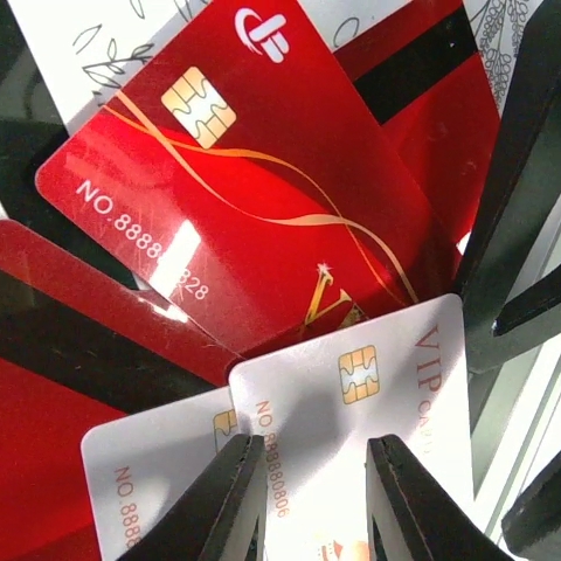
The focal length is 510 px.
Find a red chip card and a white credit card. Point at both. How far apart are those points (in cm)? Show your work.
Red chip card: at (231, 178), depth ~ 8.8 cm
White credit card: at (369, 382), depth ~ 10.7 cm
Gap across the image ~ 4.8 cm
Depth gap = 10.7 - 8.8 = 1.9 cm
Straight-line distance = sqrt(gap across the image**2 + depth gap**2) = sqrt(4.8**2 + 1.9**2) = 5.2 cm
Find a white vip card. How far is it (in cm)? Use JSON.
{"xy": [150, 450], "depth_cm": 8.7}
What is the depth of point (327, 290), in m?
0.103
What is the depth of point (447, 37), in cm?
11.2
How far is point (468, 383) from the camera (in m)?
0.134
